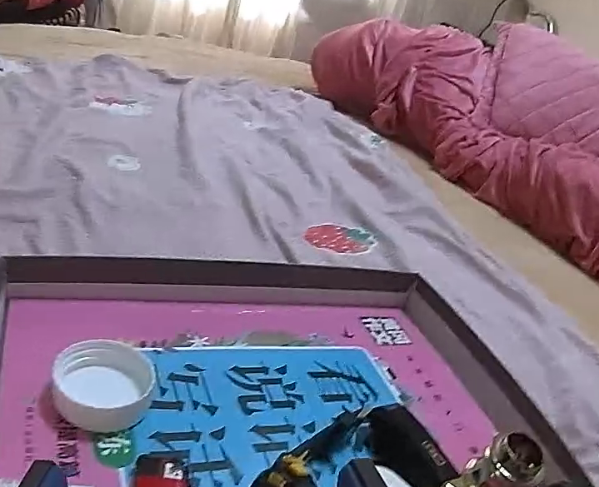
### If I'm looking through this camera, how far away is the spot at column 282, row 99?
0.948 metres.

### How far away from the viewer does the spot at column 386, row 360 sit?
0.334 metres.

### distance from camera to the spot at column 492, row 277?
0.524 metres.

